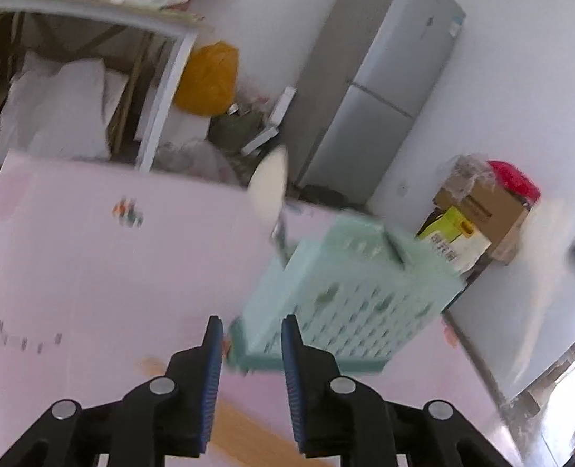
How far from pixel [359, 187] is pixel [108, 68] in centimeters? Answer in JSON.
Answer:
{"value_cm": 172.5}
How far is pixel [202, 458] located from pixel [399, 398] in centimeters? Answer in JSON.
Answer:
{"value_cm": 23.9}
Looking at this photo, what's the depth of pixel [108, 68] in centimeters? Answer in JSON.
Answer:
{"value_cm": 120.5}
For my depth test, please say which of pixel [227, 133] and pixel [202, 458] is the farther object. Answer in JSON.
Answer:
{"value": "pixel [227, 133]"}
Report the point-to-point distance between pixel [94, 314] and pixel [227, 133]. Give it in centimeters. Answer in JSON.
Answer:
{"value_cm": 178.0}
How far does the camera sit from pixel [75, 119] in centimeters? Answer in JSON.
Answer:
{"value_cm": 111.9}
